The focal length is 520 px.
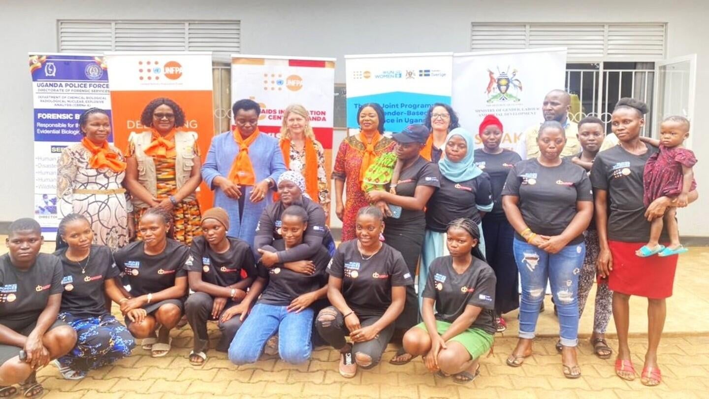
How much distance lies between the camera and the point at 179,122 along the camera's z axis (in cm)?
448

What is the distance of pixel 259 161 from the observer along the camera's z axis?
4434 millimetres

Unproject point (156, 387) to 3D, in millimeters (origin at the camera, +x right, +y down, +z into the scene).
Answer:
(-1230, 1168, 3250)

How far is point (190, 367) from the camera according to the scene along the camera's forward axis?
140 inches

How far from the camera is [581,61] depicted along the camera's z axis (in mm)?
7305

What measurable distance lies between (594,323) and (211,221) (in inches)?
116

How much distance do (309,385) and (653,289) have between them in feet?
7.47

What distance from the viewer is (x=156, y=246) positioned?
149 inches

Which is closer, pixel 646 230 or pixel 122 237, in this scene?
pixel 646 230

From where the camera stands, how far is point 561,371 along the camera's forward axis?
3.49 m

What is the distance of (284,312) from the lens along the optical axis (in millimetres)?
3678

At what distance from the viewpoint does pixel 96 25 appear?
7.63 meters

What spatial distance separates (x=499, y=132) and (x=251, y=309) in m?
2.31

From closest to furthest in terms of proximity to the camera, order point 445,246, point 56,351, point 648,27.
point 56,351 → point 445,246 → point 648,27

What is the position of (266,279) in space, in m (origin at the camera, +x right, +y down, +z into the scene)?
(-0.65, 0.59, 3.88)

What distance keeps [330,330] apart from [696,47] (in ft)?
22.5

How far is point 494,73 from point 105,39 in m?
5.72

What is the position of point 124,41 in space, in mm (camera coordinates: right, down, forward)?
(-3385, -2321, 7684)

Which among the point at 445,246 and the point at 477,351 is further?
the point at 445,246

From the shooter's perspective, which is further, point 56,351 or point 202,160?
point 202,160

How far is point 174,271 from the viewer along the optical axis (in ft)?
12.5

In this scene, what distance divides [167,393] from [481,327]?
78.7 inches

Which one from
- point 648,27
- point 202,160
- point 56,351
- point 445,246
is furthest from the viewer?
point 648,27
